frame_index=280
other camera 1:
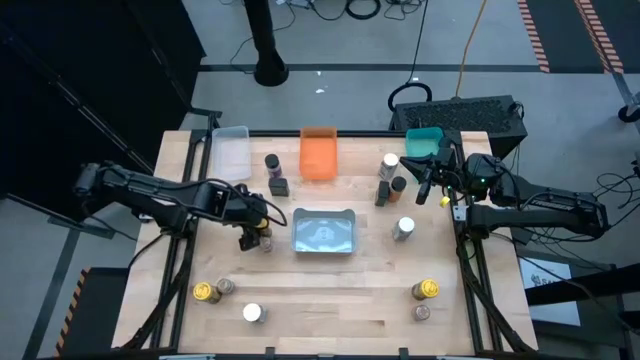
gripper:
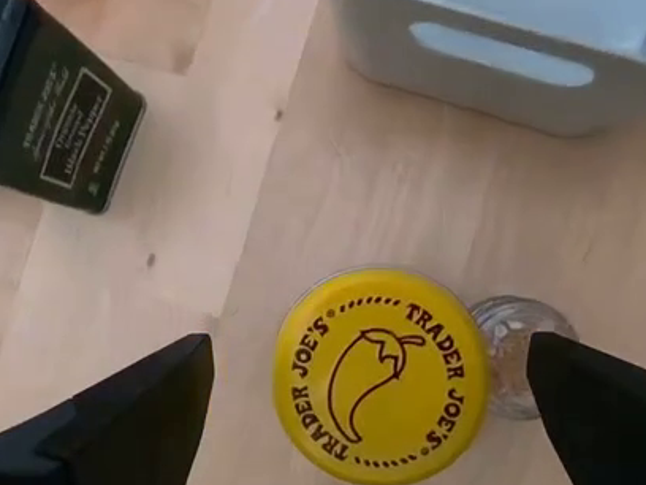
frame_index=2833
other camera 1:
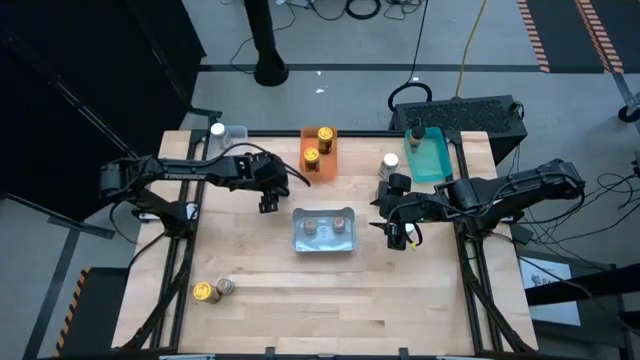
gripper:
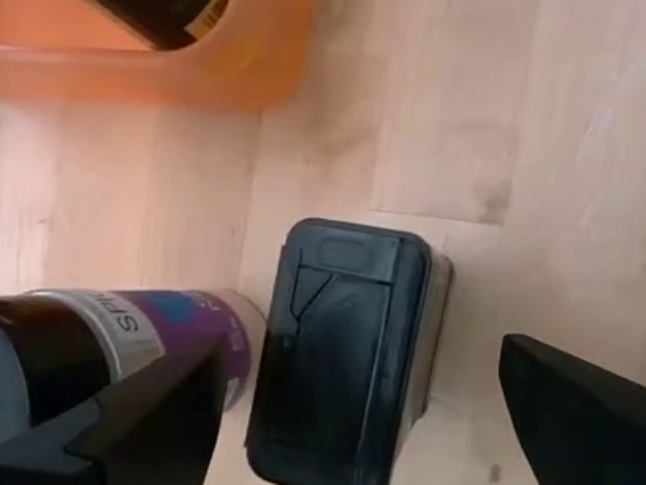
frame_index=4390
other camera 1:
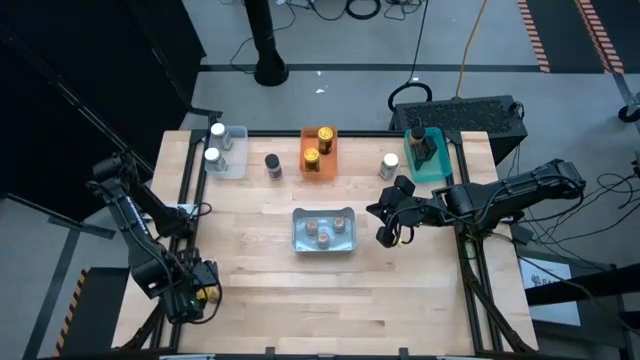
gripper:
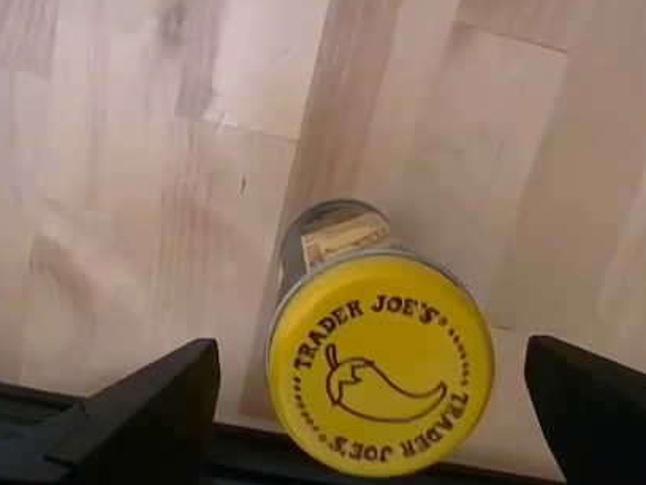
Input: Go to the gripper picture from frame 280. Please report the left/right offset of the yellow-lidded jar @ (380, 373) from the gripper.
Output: 3 millimetres right.
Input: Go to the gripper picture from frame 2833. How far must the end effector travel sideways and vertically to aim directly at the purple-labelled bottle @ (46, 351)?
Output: 63 millimetres left; 7 millimetres up.
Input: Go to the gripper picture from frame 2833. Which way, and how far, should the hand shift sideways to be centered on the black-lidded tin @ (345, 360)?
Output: 5 millimetres left.
